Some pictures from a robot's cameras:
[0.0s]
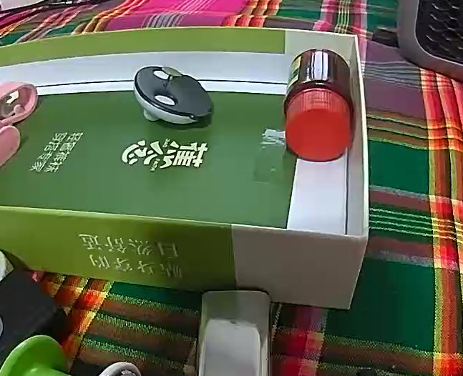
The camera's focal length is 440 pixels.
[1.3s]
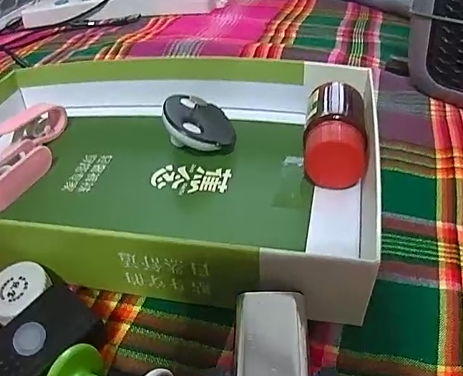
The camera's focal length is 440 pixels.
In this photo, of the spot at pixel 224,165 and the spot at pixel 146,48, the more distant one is the spot at pixel 146,48.
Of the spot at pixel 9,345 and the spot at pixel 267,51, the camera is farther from the spot at pixel 267,51.
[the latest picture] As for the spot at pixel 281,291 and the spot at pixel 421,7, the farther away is the spot at pixel 421,7.
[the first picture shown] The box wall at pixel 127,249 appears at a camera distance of 134 millimeters.
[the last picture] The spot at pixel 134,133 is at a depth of 255 millimeters.
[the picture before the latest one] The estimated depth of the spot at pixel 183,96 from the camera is 212 millimeters.
